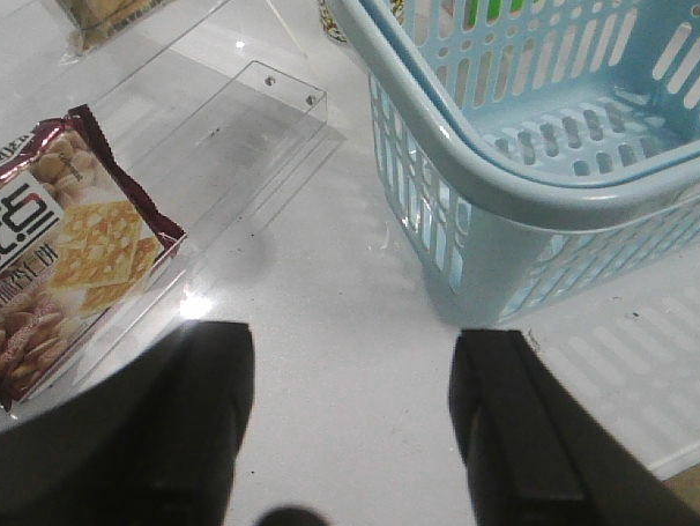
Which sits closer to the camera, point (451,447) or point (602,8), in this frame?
point (451,447)

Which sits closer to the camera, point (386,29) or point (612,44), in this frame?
point (386,29)

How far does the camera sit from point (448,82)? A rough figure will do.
425 millimetres

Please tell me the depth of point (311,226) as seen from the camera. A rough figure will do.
438 millimetres

